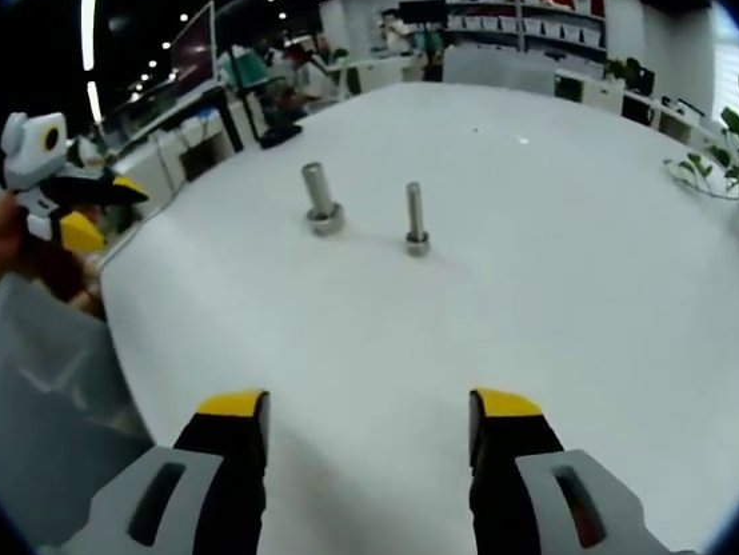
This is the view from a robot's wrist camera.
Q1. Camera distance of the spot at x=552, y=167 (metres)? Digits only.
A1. 0.309

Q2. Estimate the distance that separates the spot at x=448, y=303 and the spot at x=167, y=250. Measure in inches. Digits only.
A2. 14.2

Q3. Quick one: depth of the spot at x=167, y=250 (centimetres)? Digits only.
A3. 31.8

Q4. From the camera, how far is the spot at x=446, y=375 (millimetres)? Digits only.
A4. 155

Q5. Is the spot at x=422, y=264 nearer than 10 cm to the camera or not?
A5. Nope

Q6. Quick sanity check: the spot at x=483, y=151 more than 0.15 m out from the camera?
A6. Yep

